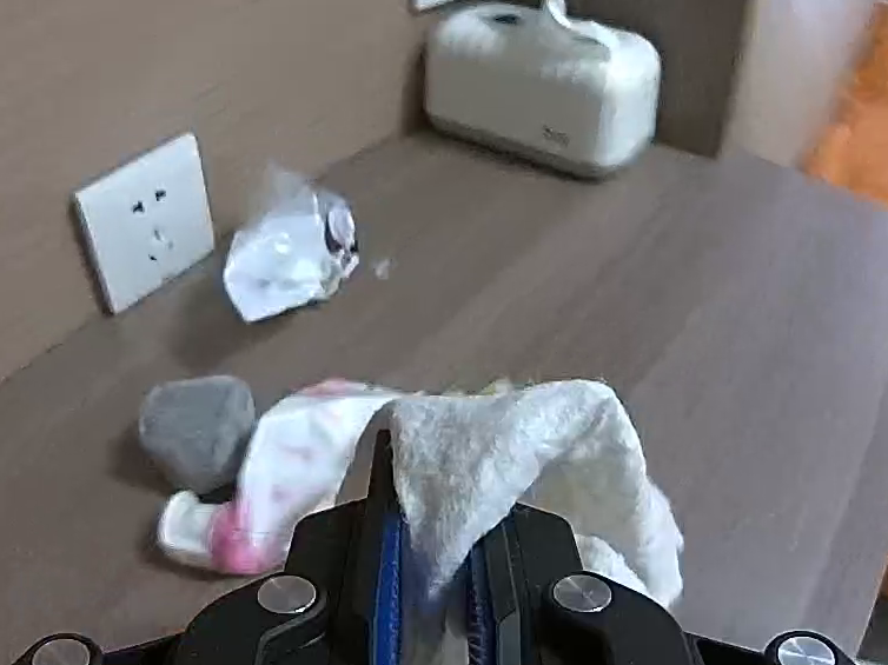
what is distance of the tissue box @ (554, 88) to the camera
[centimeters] 49.5 centimeters
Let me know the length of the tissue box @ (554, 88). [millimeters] 184 millimeters
